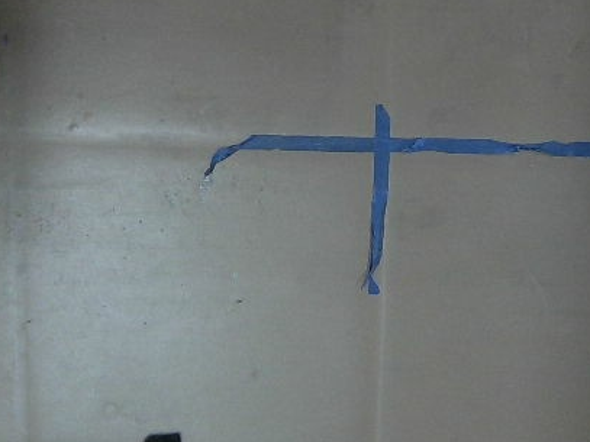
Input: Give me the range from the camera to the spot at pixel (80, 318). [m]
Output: 0.481 meters
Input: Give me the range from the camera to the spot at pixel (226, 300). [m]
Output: 0.470 meters
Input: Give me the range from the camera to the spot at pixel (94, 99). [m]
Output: 0.457 meters
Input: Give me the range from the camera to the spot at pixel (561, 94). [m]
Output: 0.429 meters
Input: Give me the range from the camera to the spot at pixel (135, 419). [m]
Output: 0.489 meters
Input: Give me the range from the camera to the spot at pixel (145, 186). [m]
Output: 0.463 meters
